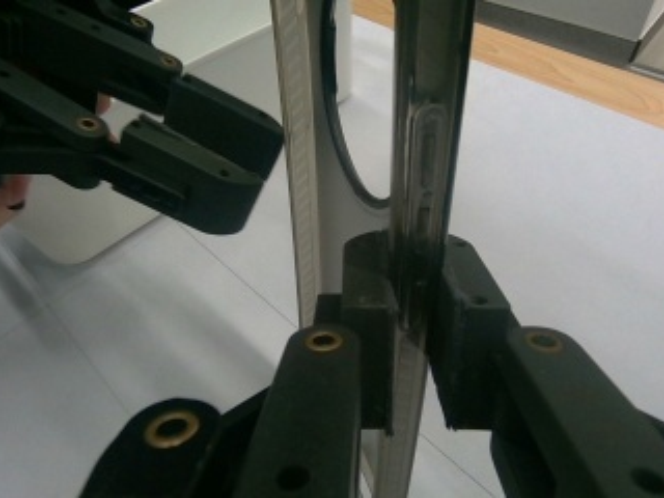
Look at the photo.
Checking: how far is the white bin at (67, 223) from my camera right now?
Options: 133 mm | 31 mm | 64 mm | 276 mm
276 mm
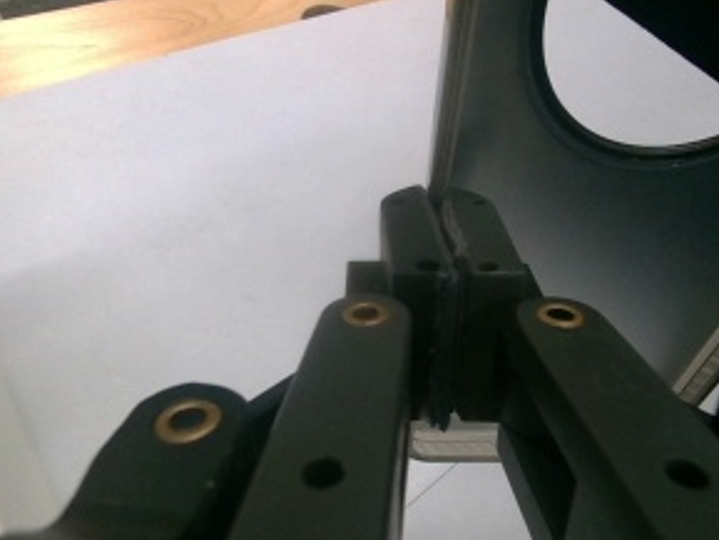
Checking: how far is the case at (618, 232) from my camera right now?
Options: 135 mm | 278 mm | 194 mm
135 mm
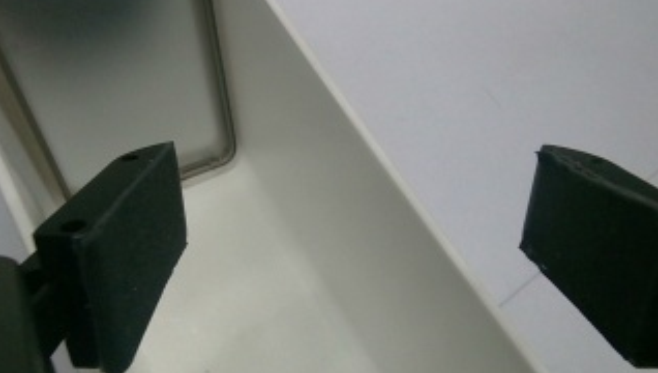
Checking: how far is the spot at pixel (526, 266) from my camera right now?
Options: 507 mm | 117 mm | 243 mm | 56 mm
243 mm
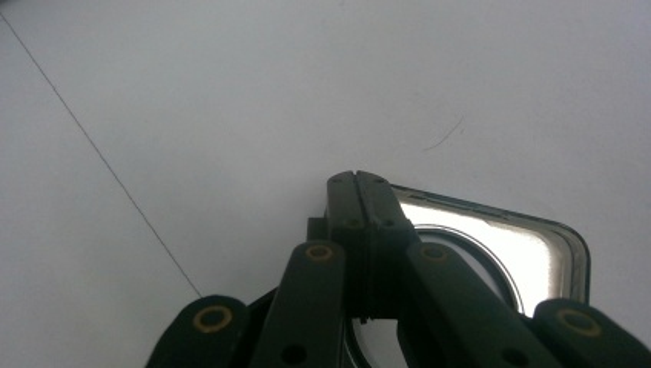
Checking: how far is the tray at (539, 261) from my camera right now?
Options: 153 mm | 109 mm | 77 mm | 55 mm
109 mm
